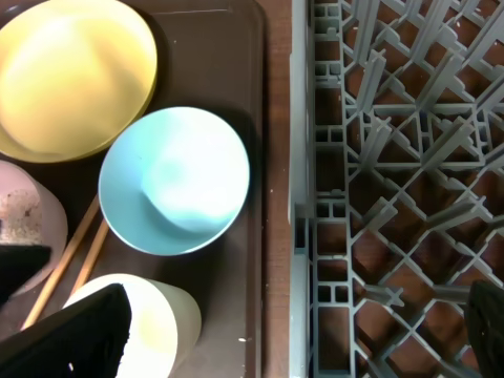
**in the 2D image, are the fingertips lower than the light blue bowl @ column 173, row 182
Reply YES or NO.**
YES

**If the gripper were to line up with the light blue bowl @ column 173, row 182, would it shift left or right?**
left

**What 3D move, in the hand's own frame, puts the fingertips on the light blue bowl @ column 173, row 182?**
left: 4.2 inches / down: 2.0 inches / forward: 8.1 inches

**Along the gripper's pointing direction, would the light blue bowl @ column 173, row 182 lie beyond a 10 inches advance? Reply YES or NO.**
NO

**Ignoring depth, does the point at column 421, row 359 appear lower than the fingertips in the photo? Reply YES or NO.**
YES

